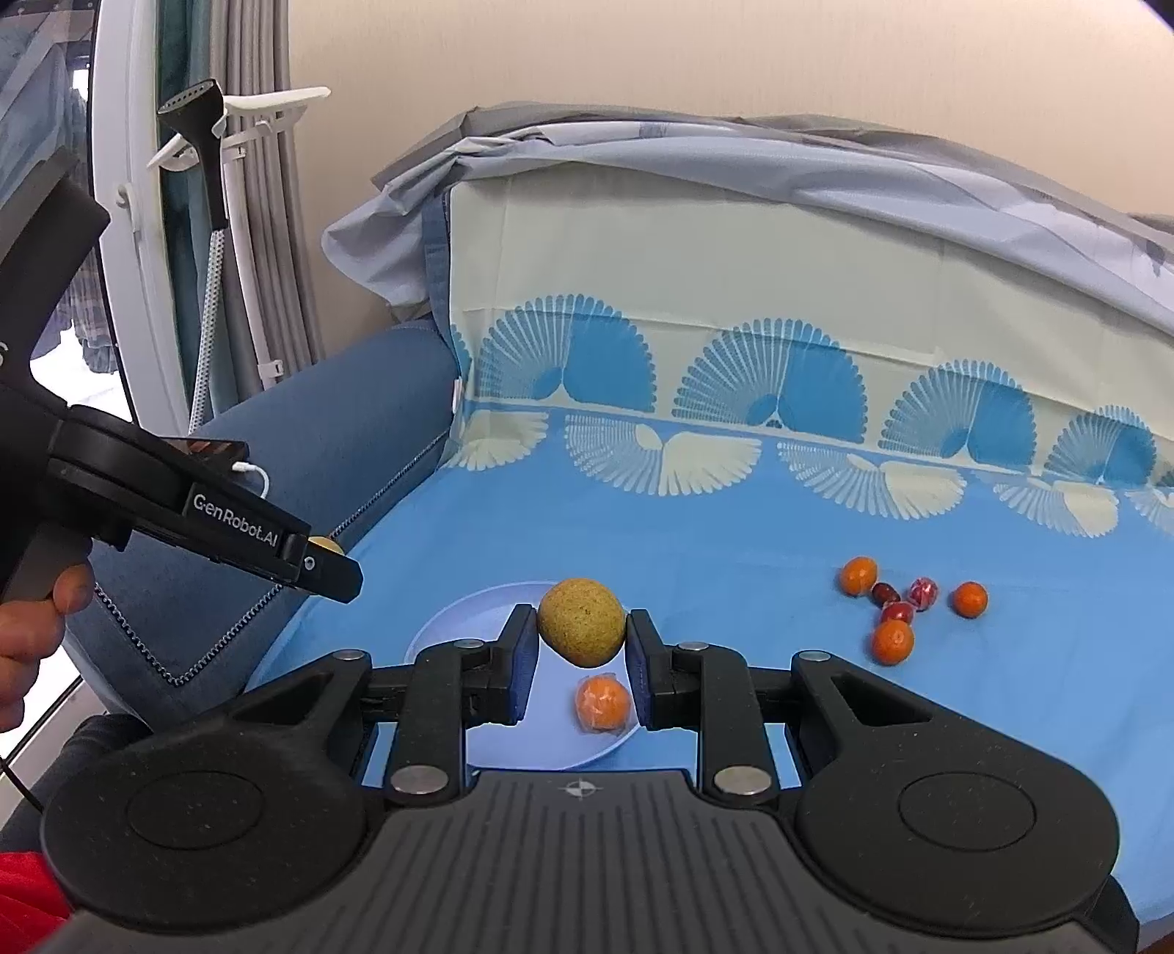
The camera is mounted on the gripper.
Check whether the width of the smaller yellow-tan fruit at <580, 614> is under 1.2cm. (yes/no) No.
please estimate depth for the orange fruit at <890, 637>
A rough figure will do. Approx. 40cm.
